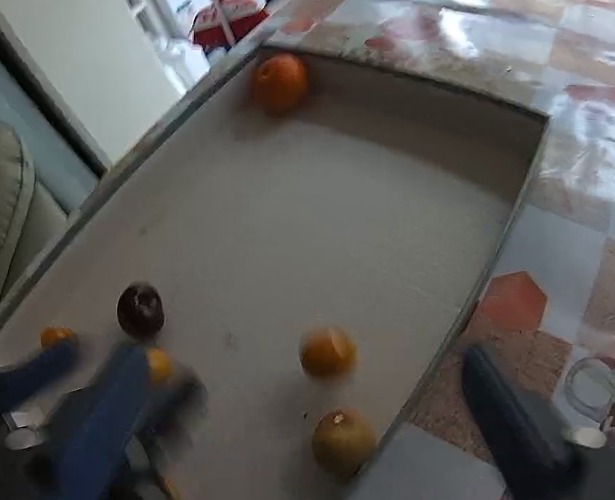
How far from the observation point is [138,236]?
10.35 inches

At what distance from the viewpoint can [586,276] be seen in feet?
0.597

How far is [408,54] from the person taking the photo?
0.983ft

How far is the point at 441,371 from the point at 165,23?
1416 mm

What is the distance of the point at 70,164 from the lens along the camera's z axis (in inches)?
35.91

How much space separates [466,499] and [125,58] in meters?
1.020

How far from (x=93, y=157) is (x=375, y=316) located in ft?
3.080

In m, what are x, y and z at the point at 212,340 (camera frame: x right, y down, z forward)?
(-0.047, 0.045, 0.211)

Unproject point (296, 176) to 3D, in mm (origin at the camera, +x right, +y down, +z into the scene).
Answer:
(-7, -43, 256)

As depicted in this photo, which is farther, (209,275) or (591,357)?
(209,275)

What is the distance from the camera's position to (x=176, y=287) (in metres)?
0.233

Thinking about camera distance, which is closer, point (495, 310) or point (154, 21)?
point (495, 310)

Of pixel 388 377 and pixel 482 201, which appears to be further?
pixel 482 201

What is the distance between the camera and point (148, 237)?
26.0 cm

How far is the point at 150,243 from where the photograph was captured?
256 millimetres

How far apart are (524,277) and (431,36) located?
8.43 inches

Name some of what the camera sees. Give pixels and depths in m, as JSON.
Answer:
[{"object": "tray", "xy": [314, 207], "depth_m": 0.241}, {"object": "small orange fruit", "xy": [328, 351], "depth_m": 0.169}]

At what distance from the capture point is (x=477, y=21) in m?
0.305
